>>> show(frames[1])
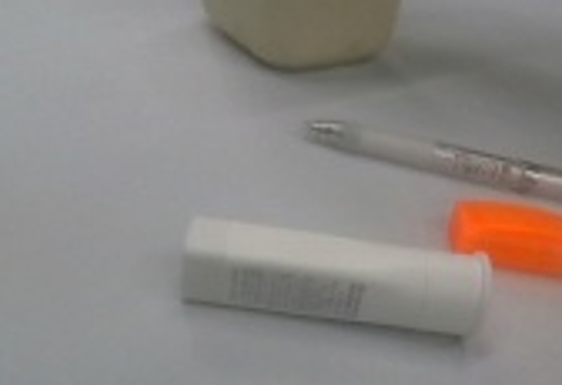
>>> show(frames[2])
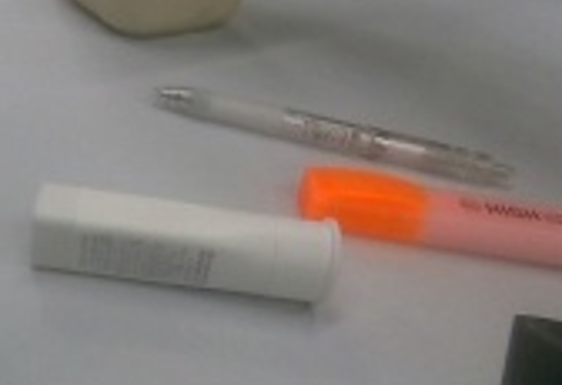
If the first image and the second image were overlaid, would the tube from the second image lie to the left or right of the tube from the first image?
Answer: left
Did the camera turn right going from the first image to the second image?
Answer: yes
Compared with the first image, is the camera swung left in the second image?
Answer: no
